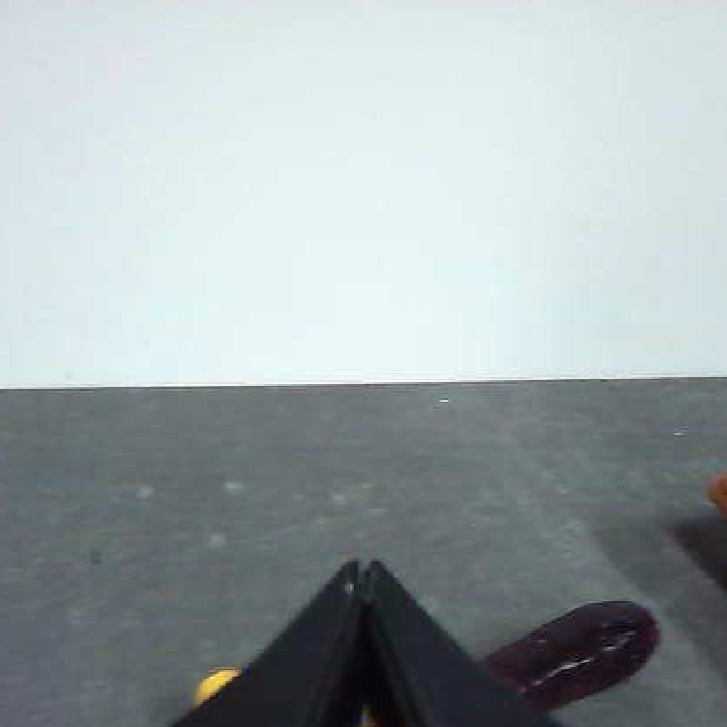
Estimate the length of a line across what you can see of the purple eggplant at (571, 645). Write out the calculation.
Physical span ≈ 4.1 cm
Edge pixels: (559, 618), (593, 692)
Span in the image = √((593 − 559)² + (692 − 618)²) = 81 px
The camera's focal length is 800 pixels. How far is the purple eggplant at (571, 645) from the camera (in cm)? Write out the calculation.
Depth = focal length × physical span ÷ span in the image = 800 × 4.1 ÷ 81 = 40.5 cm
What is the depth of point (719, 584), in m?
0.541
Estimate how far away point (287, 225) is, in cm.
72.6
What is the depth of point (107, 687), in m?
0.416
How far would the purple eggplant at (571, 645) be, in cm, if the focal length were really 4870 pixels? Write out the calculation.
Depth = focal length × physical span ÷ span in the image = 4870 × 4.1 ÷ 81 = 246.5 cm
